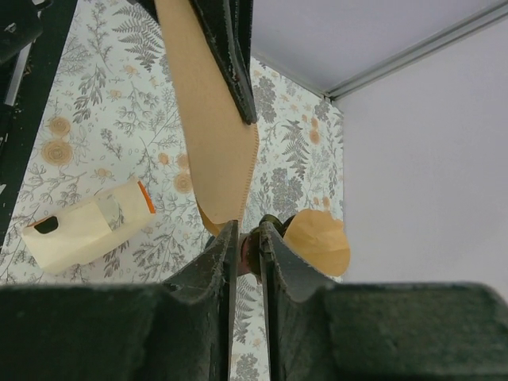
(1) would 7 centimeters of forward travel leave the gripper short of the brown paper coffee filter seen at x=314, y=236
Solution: Yes
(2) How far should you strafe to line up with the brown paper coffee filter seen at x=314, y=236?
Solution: 9.4 centimeters to the right
